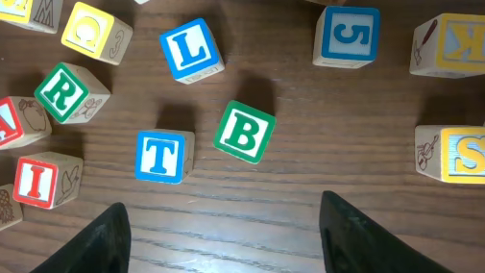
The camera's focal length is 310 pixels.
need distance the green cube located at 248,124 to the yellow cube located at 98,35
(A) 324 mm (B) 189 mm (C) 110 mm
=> (C) 110 mm
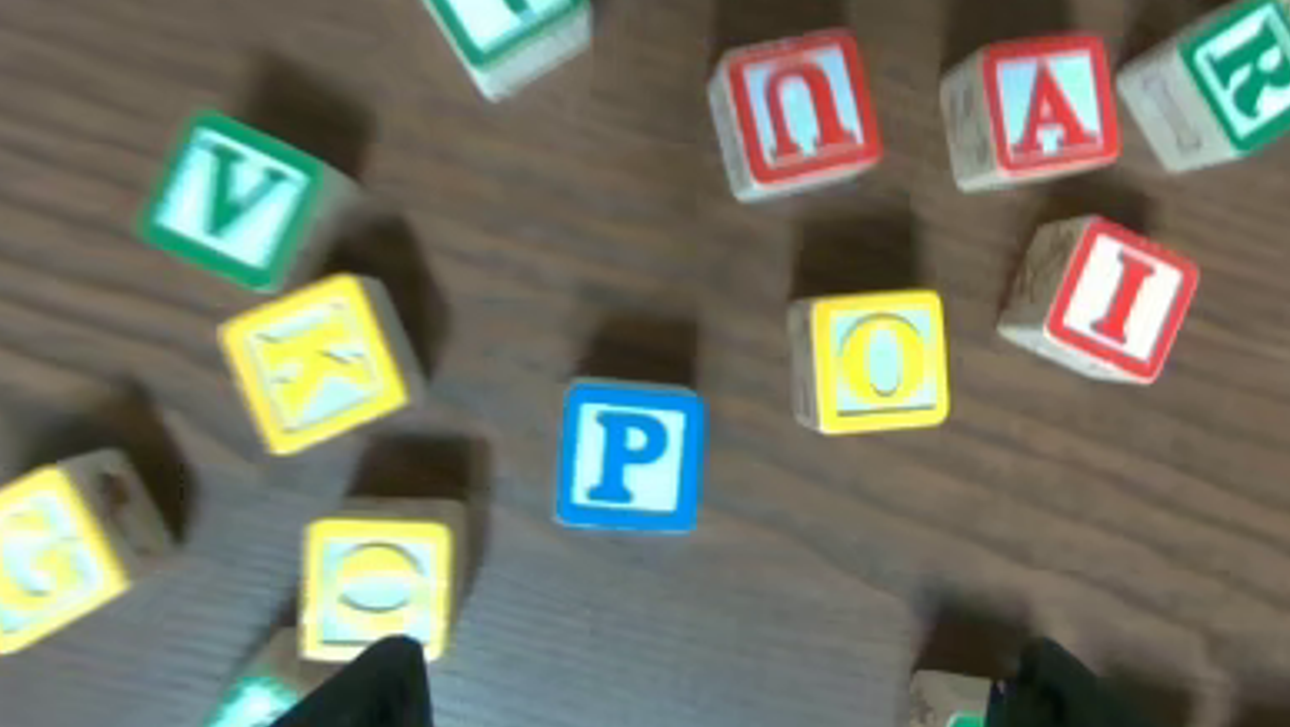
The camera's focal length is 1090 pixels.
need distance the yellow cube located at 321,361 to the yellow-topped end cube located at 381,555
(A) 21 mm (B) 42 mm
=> (B) 42 mm
